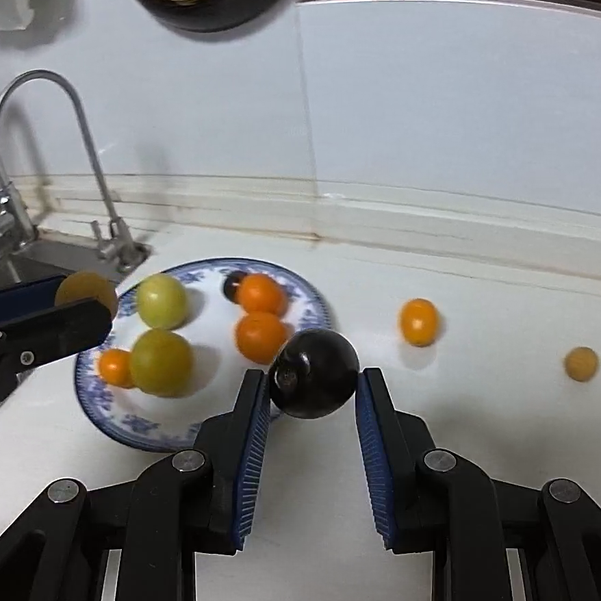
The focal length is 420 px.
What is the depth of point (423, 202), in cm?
40.1
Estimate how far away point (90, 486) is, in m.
0.23
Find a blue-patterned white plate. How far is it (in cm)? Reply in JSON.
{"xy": [136, 419], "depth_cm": 26.9}
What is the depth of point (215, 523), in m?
0.07
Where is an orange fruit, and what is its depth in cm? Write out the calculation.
Position in the image: (258, 335)
Edge pixels: (245, 356), (273, 313)
Span in the image = √((273 - 245)² + (356 - 313)²) = 51 px
Real span ≈ 3.8 cm
Distance from the camera = focal length · real span / span in the image = 420 · 3.8 / 51 = 31.3 cm
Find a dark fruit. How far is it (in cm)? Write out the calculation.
Position in the image: (315, 372)
Edge pixels: (284, 411), (344, 338)
Span in the image = √((344 - 284)² + (411 - 338)²) = 94 px
Real span ≈ 2.7 cm
Distance from the camera = focal length · real span / span in the image = 420 · 2.7 / 94 = 12.1 cm
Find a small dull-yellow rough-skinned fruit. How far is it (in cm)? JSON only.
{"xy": [581, 363], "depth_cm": 25.4}
